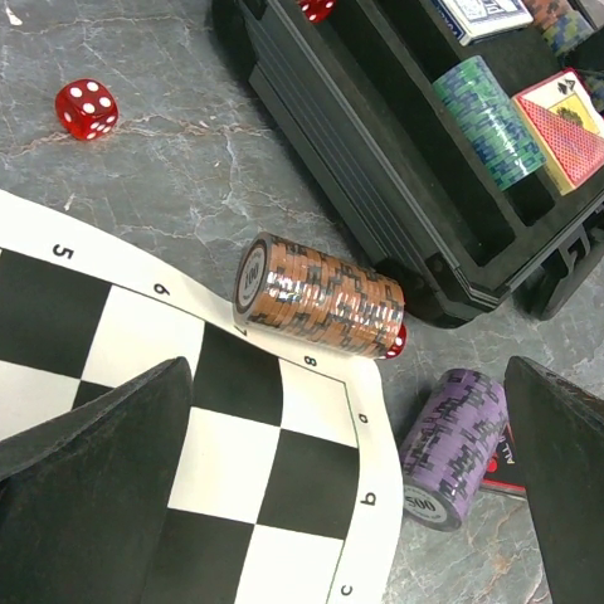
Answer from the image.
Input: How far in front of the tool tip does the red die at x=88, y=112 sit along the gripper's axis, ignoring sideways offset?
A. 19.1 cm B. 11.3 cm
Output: B
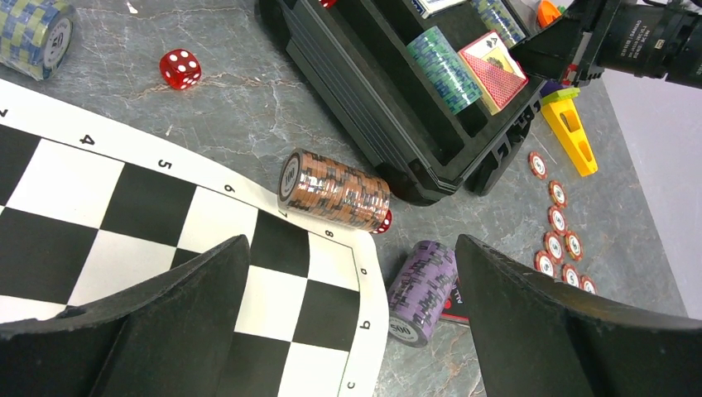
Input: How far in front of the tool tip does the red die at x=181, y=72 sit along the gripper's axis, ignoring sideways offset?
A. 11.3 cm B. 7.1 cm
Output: A
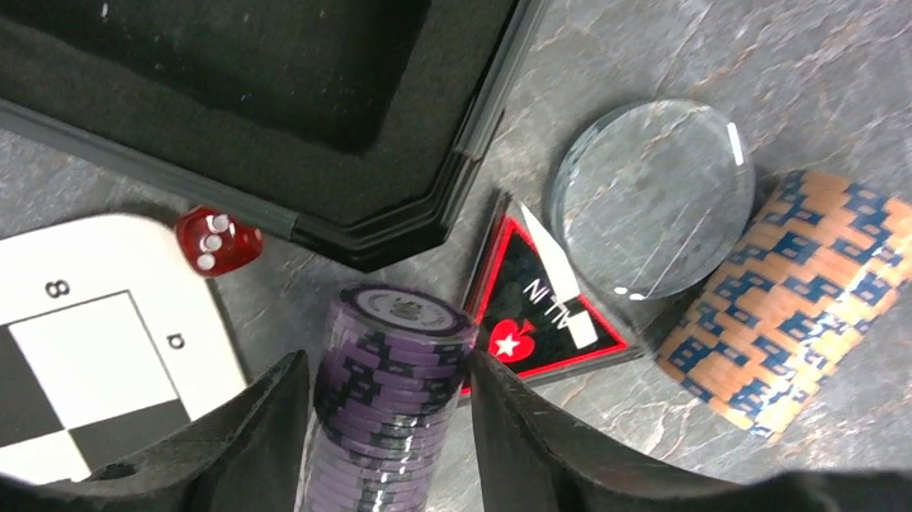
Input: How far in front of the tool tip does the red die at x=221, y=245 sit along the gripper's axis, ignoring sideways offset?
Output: 1.8 cm
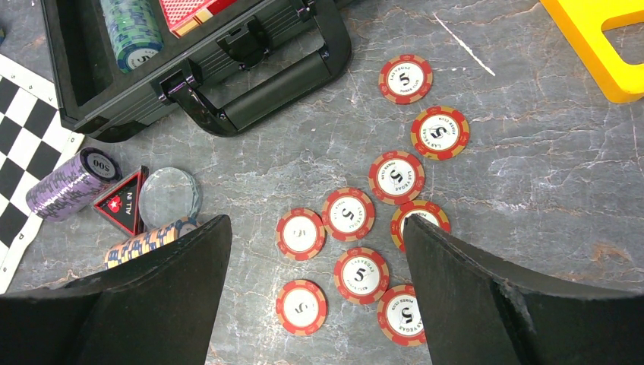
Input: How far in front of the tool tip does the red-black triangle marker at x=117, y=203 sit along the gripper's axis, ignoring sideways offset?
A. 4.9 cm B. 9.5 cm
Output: B
